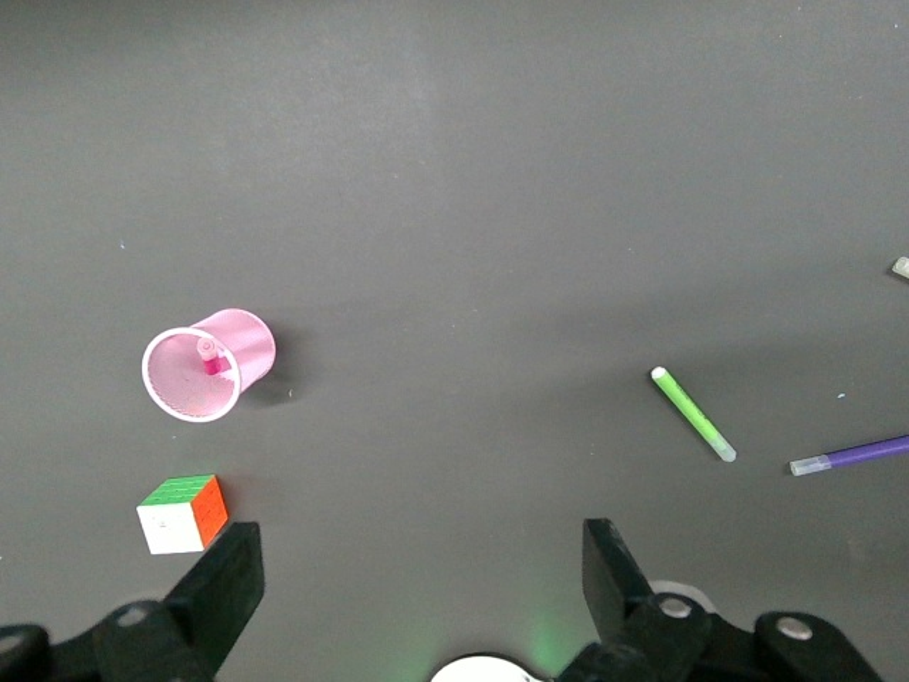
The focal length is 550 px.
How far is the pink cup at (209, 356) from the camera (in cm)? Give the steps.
True size: about 12.3 cm
Endpoints: (160, 406), (251, 314)
Size in pixels = sqrt((251 - 160)^2 + (406 - 314)^2) = 129 px
Depth = focal length * true size / size in pixels = 550 * 12.3 / 129 = 52.4 cm
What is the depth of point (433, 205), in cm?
53.0
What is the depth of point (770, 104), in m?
0.488
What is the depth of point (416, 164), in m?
0.519
